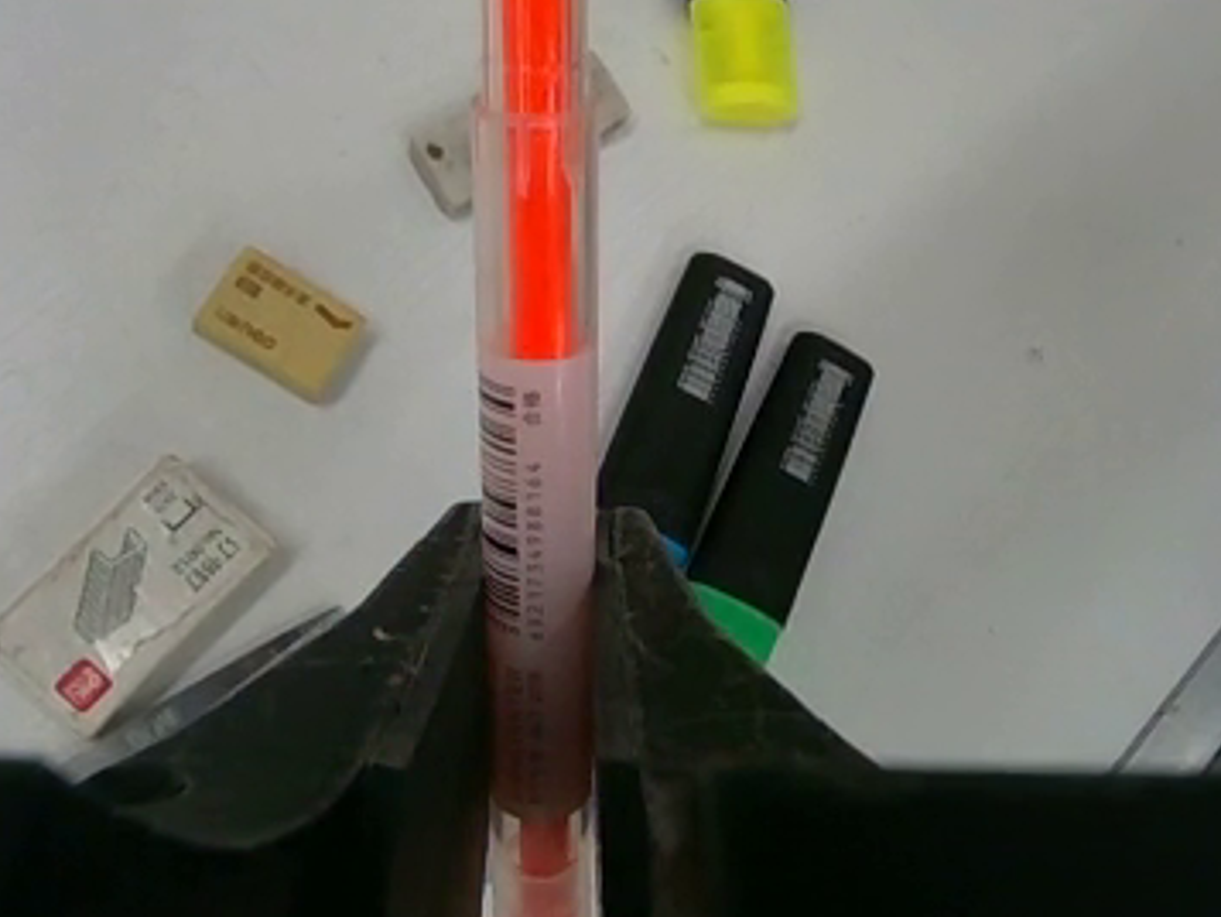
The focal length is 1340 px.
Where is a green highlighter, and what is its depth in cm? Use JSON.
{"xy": [781, 470], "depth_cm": 32.6}
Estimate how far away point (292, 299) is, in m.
0.301
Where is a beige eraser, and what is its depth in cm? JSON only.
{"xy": [282, 323], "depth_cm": 29.9}
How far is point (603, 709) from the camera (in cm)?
8.9
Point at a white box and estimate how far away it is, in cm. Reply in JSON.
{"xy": [135, 583], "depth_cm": 27.5}
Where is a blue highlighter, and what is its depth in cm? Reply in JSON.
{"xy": [685, 395], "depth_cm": 32.3}
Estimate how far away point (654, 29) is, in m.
0.356
